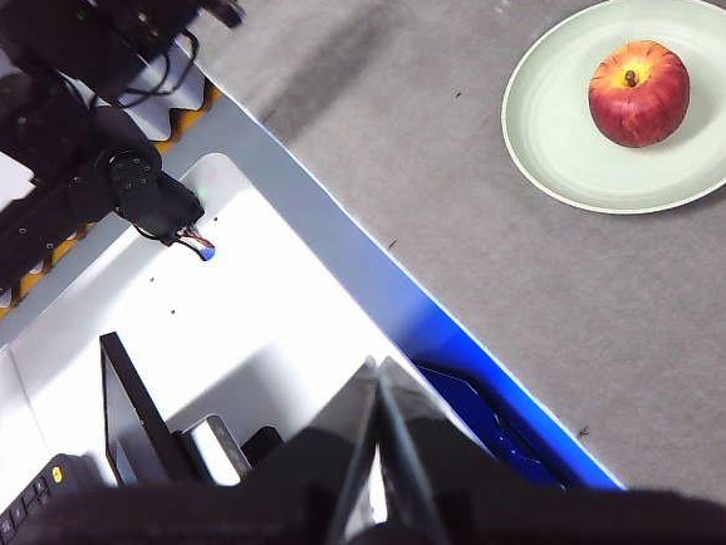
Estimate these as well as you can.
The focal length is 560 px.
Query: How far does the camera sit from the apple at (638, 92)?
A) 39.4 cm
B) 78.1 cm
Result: A)
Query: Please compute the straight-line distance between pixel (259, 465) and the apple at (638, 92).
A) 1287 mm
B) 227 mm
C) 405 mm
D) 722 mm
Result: C)
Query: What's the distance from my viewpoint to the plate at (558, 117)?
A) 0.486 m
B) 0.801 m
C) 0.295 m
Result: A)
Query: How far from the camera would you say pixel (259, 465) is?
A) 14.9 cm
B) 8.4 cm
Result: B)
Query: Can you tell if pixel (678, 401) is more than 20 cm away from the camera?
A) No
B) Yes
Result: B)
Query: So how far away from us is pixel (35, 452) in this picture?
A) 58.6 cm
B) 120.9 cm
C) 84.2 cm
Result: A)
